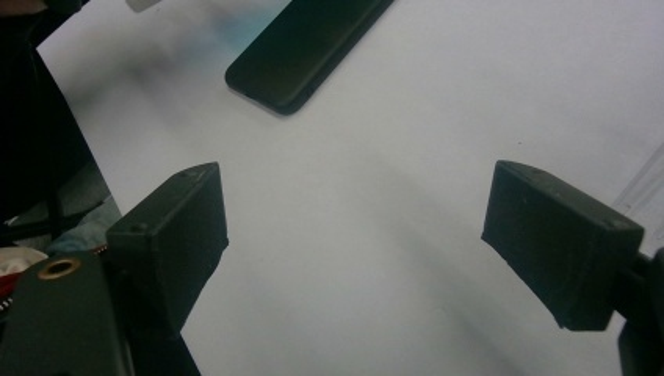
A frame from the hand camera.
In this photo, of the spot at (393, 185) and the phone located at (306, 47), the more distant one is the phone located at (306, 47).
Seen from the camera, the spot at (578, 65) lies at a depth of 17 cm.
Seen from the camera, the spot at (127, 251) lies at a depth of 7 cm.
